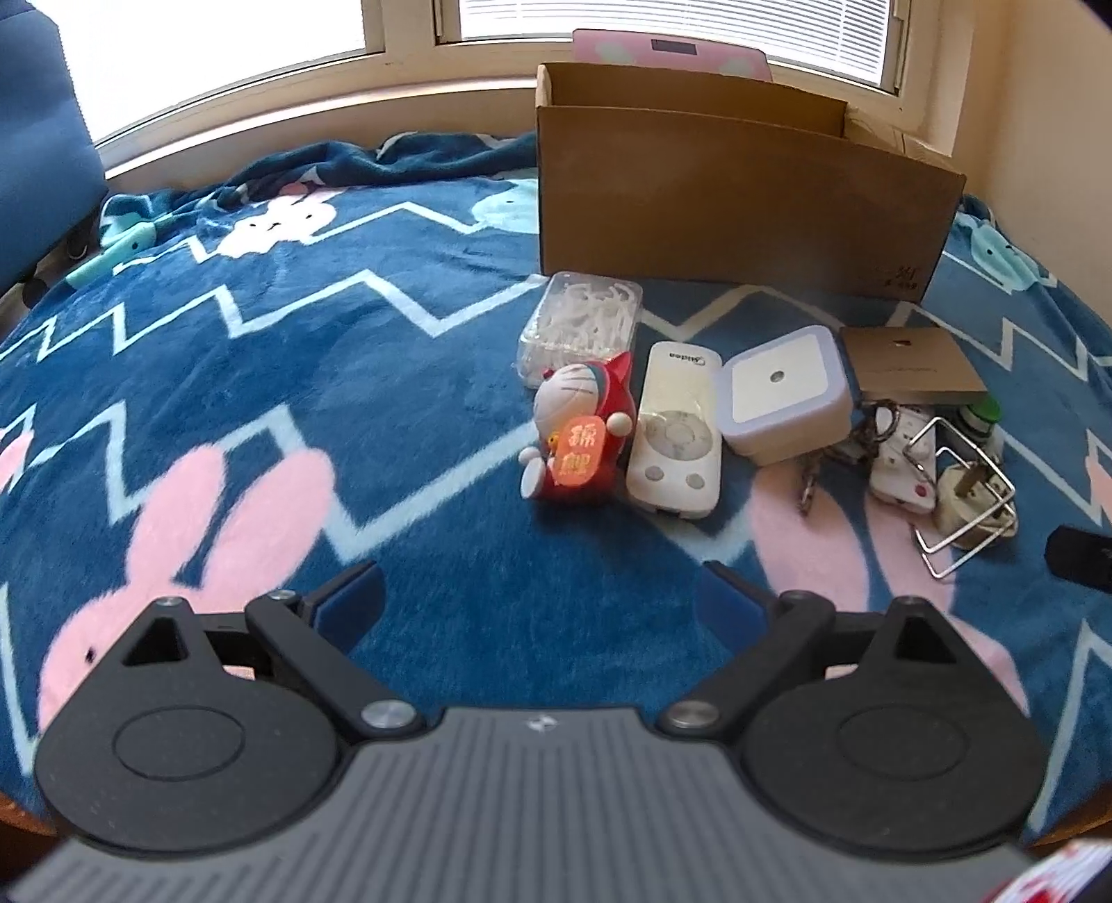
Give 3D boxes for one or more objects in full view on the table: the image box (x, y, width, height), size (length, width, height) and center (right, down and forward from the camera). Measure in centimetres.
- red cat figurine: [518, 352, 118, 150]; [7.0, 4.3, 4.0]; [1.0, -0.7, 22.6] cm

